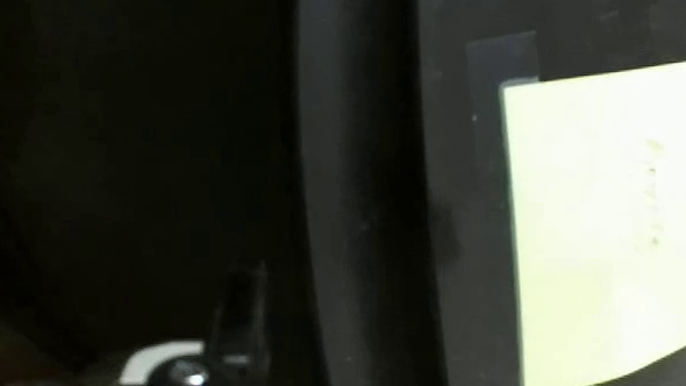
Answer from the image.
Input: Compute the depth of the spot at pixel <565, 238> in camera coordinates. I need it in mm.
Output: 198 millimetres.
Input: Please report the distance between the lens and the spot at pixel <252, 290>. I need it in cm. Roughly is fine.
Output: 14 centimetres.
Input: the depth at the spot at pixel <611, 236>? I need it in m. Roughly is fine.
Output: 0.21 metres.
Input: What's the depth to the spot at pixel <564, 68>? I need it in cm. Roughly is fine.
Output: 19 centimetres.
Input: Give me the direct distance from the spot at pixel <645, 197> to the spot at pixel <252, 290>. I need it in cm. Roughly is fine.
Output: 11 centimetres.
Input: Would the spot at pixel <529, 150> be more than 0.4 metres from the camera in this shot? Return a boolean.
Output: False
